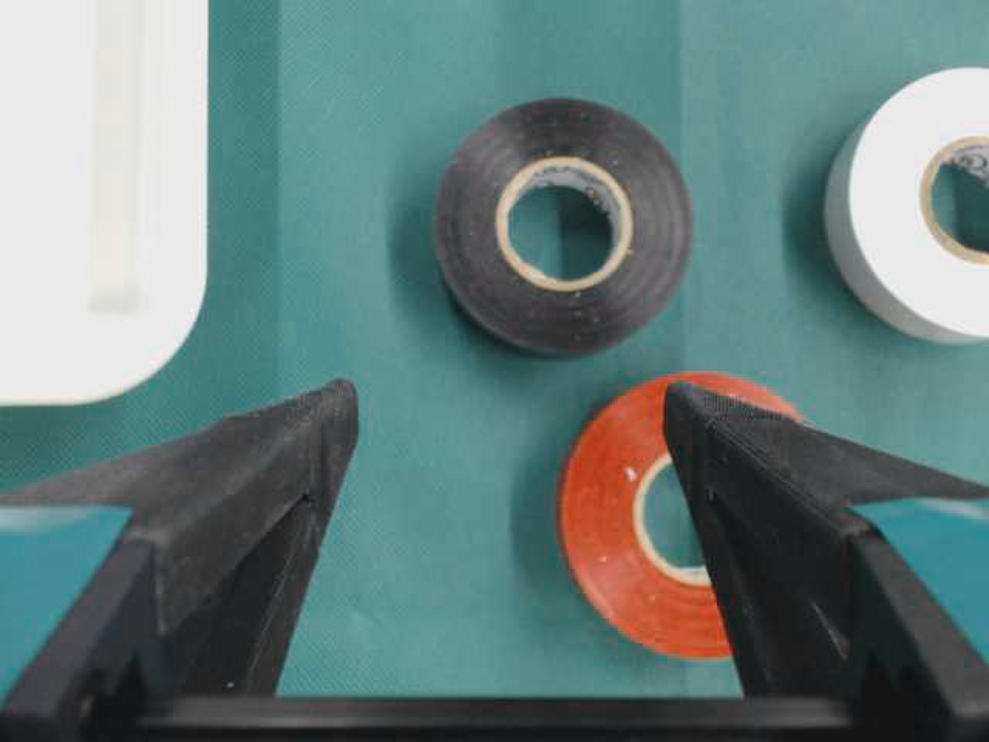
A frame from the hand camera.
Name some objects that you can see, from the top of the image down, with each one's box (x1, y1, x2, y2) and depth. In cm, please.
1. white plastic tray: [0, 0, 209, 405]; 27.3 cm
2. white tape roll: [825, 68, 989, 343]; 26.7 cm
3. black tape roll: [434, 99, 691, 354]; 26.4 cm
4. red tape roll: [559, 373, 800, 659]; 25.3 cm

